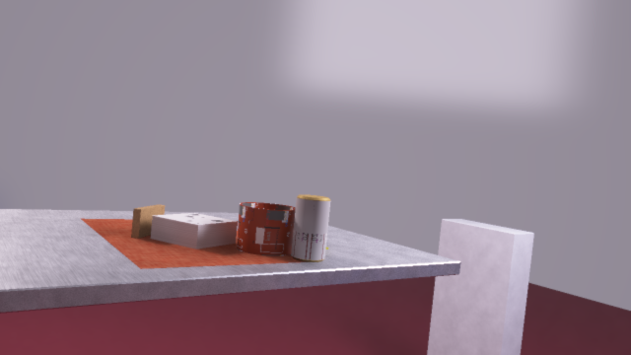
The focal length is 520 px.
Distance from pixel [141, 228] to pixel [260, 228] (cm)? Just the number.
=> 25.4
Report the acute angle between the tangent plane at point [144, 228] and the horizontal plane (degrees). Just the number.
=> 90
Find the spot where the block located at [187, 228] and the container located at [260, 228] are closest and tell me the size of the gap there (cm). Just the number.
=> 2.0
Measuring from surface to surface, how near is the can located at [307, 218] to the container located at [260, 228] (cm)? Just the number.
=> 0.8
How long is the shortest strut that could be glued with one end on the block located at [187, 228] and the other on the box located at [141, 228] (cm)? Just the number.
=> 1.8
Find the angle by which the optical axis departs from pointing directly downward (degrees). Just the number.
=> 88
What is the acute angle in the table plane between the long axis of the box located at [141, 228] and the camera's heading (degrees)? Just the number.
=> 9
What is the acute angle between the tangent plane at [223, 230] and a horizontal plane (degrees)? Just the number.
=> 90
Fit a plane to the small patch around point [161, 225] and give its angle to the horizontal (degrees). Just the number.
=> 90
